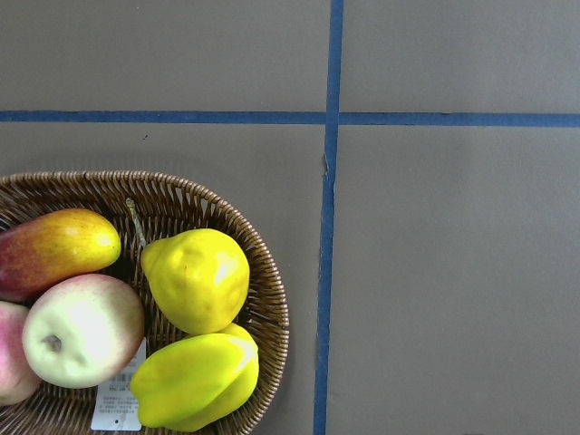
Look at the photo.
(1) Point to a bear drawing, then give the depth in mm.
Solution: bear drawing not visible
